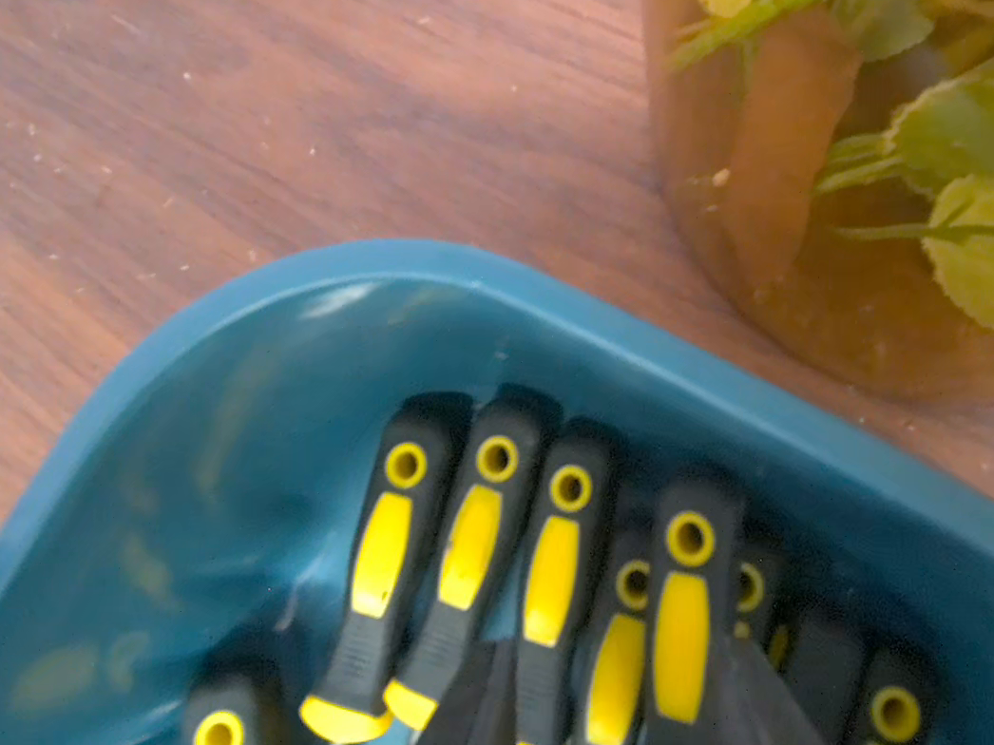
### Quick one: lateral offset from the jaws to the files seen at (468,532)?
Left: 2.3 centimetres

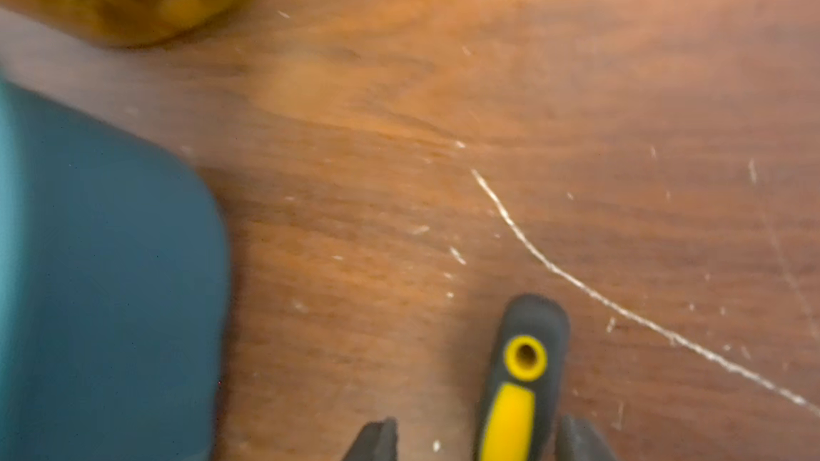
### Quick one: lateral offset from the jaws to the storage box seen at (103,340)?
Left: 6.7 centimetres

